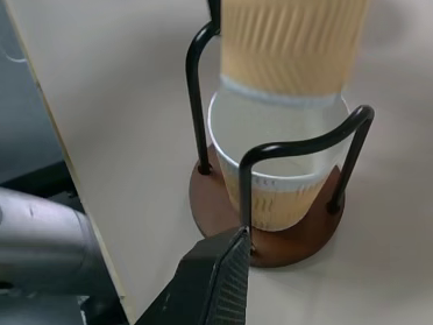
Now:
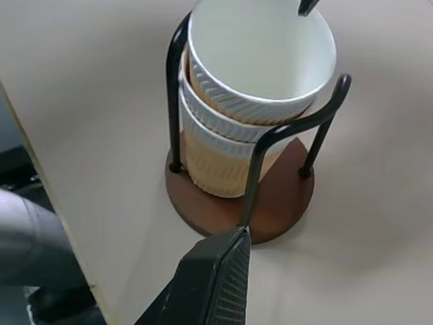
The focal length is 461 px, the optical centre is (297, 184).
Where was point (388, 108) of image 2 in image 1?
[424, 127]
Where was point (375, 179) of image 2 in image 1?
[408, 201]
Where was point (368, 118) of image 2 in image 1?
[403, 137]
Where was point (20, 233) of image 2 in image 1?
[70, 245]
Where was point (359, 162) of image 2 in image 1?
[391, 183]
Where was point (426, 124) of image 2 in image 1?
out of view
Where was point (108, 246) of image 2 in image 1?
[142, 266]
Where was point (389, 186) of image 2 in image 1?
[423, 208]
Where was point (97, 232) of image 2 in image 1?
[132, 252]
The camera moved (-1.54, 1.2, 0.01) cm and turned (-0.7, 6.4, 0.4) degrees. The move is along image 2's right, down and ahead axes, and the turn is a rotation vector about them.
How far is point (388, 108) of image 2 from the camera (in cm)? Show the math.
In image 1: (424, 127)
Lens distortion: small
Corrected for the turn = (424, 127) rotated by (0.7, -6.4, -0.4) degrees = (370, 122)
Parallax in x = 370 - 388 = -18 px
Pixels from centre = 370 - 297 = 73 px
Depth = (focal length × move right - pixels from centre × move ahead) / parallax = (461 × (-1.54) - 73 × 0.01) / (-18) = (-709.94 - 0.73) / (-18) = -710.67 / (-18) = 39.5 cm
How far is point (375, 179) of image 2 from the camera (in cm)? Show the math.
In image 1: (408, 201)
Lens distortion: small
Corrected for the turn = (408, 201) rotated by (0.7, -6.4, -0.4) degrees = (355, 194)
Parallax in x = 355 - 375 = -20 px
Pixels from centre = 355 - 297 = 58 px
Depth = (focal length × move right - pixels from centre × move ahead) / parallax = (461 × (-1.54) - 58 × 0.01) / (-20) = (-709.94 - 0.58) / (-20) = -710.52 / (-20) = 35.5 cm
